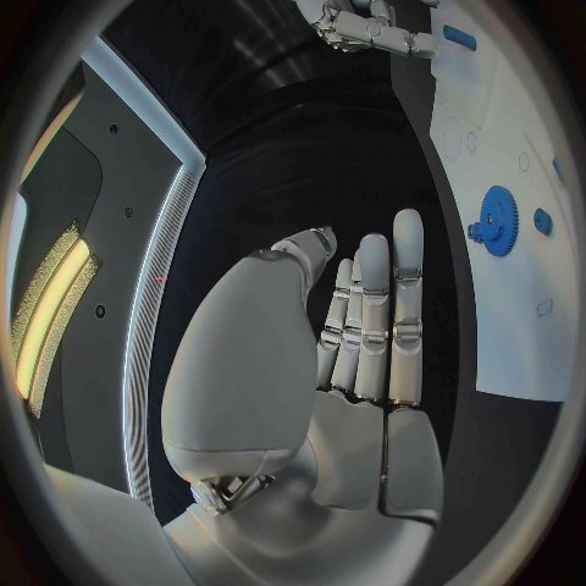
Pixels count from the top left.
Distance from camera: which is greater, the spot at pixel 330,187 or the spot at pixel 224,269? the spot at pixel 224,269
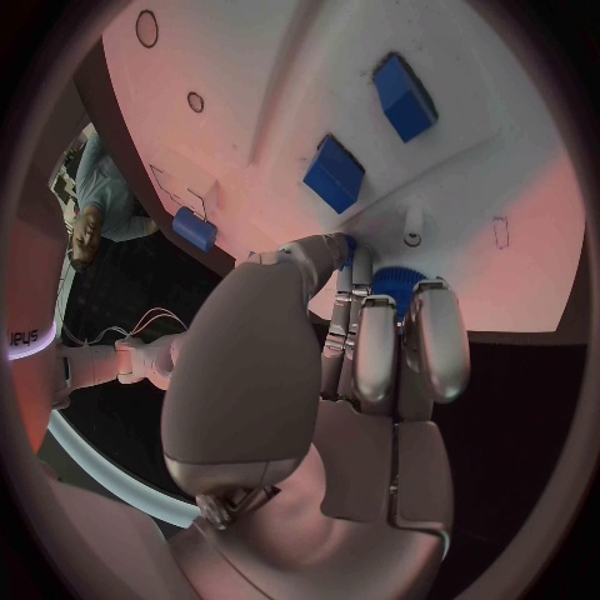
Distance from camera: which is greater, the spot at pixel 270,194 or the spot at pixel 365,161? the spot at pixel 270,194
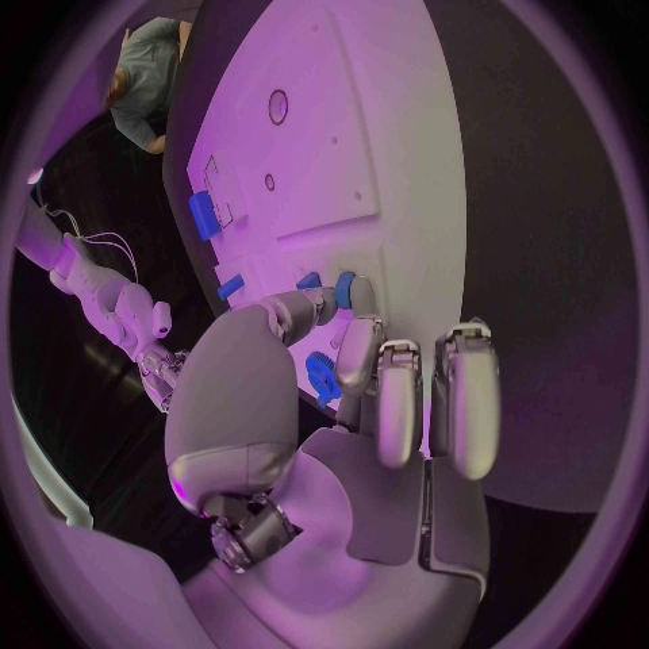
Distance from camera: which is greater, the spot at pixel 486,280 or the spot at pixel 215,231? the spot at pixel 215,231
